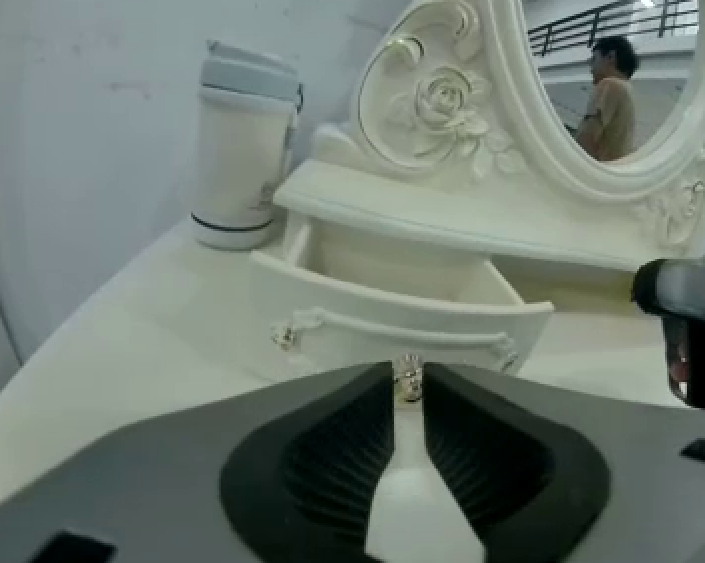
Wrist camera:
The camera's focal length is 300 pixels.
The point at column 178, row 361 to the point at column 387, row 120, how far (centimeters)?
~27.2cm
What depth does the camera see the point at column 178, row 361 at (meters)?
Depth: 0.182m.
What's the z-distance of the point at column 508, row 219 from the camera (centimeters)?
Roughly 28.7cm from the viewpoint.
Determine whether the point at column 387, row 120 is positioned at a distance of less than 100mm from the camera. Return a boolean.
False
